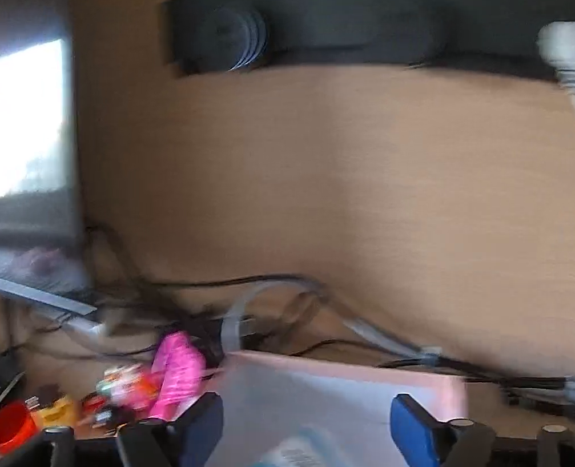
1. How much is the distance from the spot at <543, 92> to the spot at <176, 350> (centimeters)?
39.6 centimeters
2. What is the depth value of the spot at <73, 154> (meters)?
0.338 meters
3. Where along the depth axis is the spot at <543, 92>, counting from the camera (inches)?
10.9 inches
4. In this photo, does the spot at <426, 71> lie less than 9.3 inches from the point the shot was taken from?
No
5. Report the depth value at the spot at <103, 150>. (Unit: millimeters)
491 millimeters
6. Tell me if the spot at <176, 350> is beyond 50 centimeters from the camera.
No
